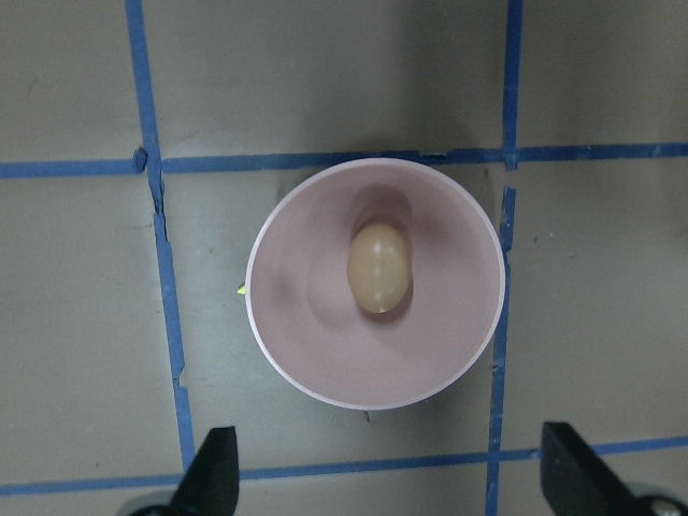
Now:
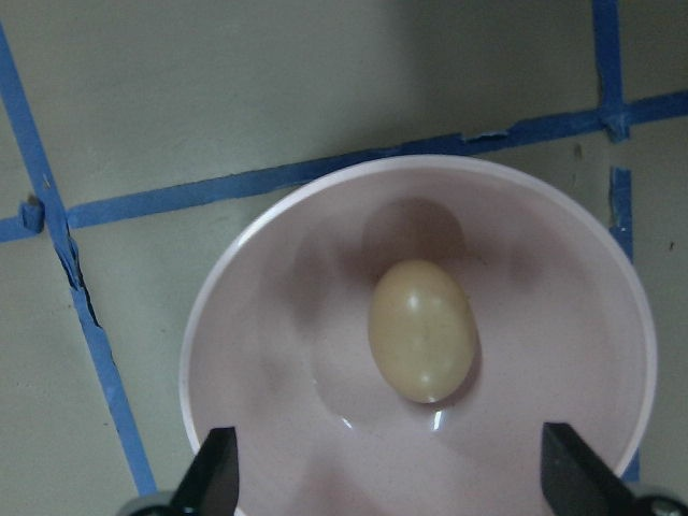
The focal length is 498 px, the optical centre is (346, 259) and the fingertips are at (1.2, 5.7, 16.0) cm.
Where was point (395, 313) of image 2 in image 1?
[365, 253]
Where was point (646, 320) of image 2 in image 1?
[502, 271]
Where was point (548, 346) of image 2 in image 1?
[452, 286]
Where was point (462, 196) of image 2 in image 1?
[415, 188]
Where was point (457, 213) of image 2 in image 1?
[410, 198]
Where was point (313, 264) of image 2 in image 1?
[319, 218]
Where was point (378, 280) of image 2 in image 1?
[358, 232]
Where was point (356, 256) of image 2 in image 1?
[345, 216]
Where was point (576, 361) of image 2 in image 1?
[465, 296]
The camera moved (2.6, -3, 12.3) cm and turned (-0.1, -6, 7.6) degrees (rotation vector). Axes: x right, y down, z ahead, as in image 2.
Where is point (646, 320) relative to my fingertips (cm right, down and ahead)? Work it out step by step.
In image 1: (502, 271)
Lens distortion: small
Corrected for the turn = (502, 271) rotated by (0.1, 6, -7.6) degrees = (561, 245)
Parallax in x = 561 - 646 = -85 px
Pixels from centre = 561 - 346 = 215 px
Depth = (focal length · move right - pixels from centre · move ahead) / parallax = (498 · 2.6 - 215 · 12.3) / (-85) = (1294.8 - 2644.5) / (-85) = -1349.7 / (-85) = 15.9 cm
Right of the camera = (x - centre x) · depth / focal length = (646 - 346) · 15.9 / 498 = 9.6 cm
Down from the camera = (y - centre y) · depth / focal length = (320 - 259) · 15.9 / 498 = 1.9 cm
From the fingertips = (right, down, depth) - fingertips = (9.6, 1.9, 15.9) - (1.2, 5.7, 16.0) = (8.4, -3.8, -0.1) cm
Would closing now pinch that exact spot? no
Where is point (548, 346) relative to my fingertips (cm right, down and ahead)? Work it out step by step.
In image 1: (452, 286)
Lens distortion: small
Corrected for the turn = (452, 286) rotated by (0.1, 6, -7.6) degrees = (511, 268)
Parallax in y = 268 - 346 = -78 px
Pixels from centre = 268 - 259 = 9 px
Depth = (focal length · move down - pixels from centre · move ahead) / parallax = (498 · (-3) - 9 · 12.3) / (-78) = (-1494 - 110.7) / (-78) = -1604.7 / (-78) = 20.6 cm
Right of the camera = (x - centre x) · depth / focal length = (548 - 346) · 20.6 / 498 = 8.4 cm
Down from the camera = (y - centre y) · depth / focal length = (346 - 259) · 20.6 / 498 = 3.6 cm
From the fingertips = (right, down, depth) - fingertips = (8.4, 3.6, 20.6) - (1.2, 5.7, 16.0) = (7.2, -2.1, 4.6) cm
Would closing now pinch that exact spot? no
